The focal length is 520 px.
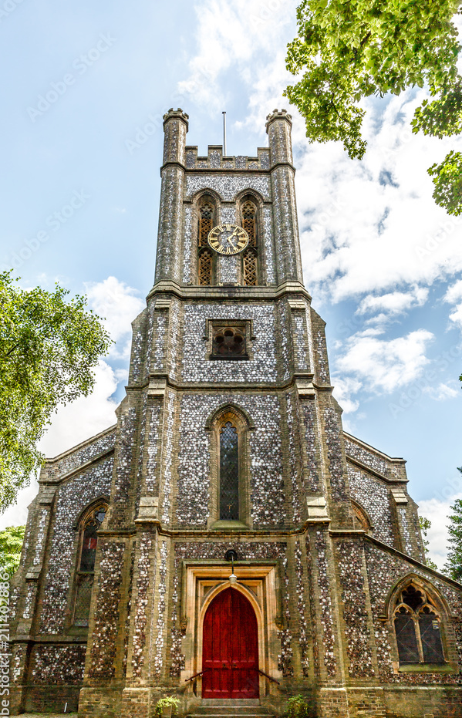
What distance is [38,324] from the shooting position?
14.2 meters

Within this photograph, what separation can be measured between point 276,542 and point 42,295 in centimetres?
935

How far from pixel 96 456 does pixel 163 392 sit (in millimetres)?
4335

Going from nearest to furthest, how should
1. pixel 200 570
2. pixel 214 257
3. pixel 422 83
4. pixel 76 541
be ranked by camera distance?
pixel 422 83 < pixel 200 570 < pixel 76 541 < pixel 214 257

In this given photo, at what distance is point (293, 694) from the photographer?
12304 mm

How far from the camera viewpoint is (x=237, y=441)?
1607cm

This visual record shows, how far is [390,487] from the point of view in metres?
18.5

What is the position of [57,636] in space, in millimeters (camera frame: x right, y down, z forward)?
(-5111, 8179, 15153)

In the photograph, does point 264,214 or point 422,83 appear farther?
point 264,214

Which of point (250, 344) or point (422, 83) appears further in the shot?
point (250, 344)

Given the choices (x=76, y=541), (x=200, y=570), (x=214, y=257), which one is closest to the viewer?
(x=200, y=570)

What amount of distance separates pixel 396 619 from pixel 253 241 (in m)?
14.1

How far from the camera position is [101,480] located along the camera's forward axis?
696 inches

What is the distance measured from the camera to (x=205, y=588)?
13.7 metres

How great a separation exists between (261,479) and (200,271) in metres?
8.71

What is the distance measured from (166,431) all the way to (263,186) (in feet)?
39.0

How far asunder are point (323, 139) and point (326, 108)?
0.55 m

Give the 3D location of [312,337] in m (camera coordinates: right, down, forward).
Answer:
(2.77, -0.73, 17.54)

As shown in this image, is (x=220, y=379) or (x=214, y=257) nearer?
(x=220, y=379)

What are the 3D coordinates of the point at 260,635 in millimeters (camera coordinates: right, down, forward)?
(758, 7165, 13271)

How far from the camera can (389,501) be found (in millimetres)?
18245

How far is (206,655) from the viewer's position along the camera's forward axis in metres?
13.2

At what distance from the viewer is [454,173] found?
1016 centimetres
